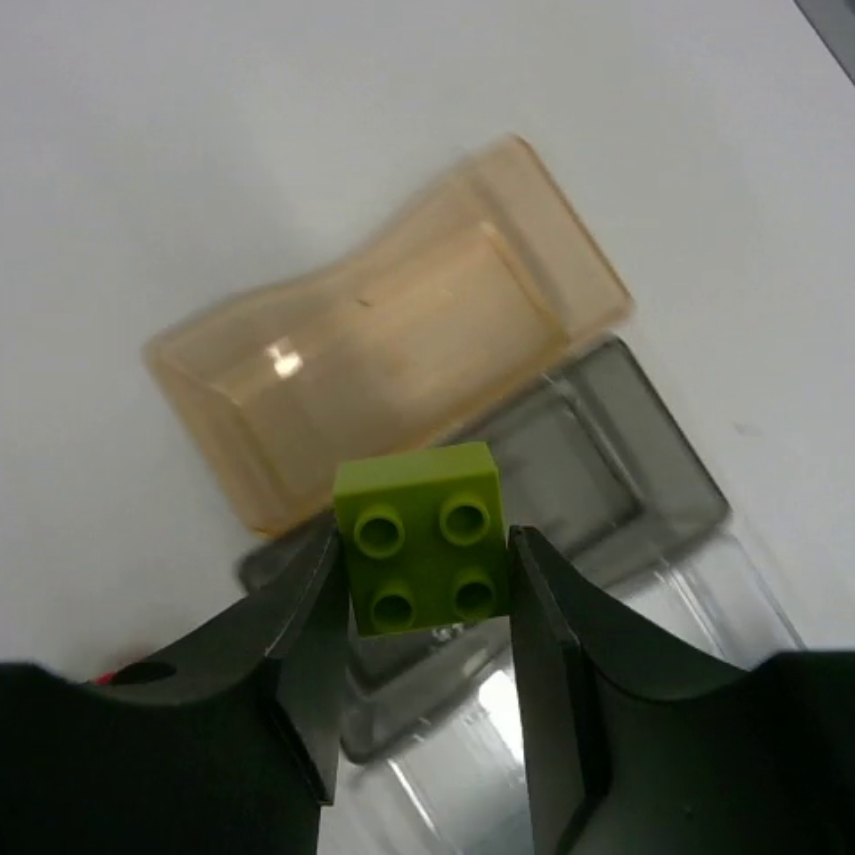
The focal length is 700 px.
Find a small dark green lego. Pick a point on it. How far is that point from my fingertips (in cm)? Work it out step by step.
Where the fingertips would meet: at (430, 538), depth ≈ 14.9 cm
Small dark green lego: at (421, 512), depth ≈ 13.6 cm
Ahead = object depth − fingertip depth = 13.6 − 14.9 = -1.3 cm
Right of the fingertips ≈ -0.2 cm
Down from the fingertips ≈ -0.7 cm
Total distance = √(ahead² + right² + down²) = √((-1.3)² + (-0.2)² + (-0.7)²) = 1.5 cm
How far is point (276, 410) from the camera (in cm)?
30.6
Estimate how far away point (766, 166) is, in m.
0.338
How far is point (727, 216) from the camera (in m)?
0.334
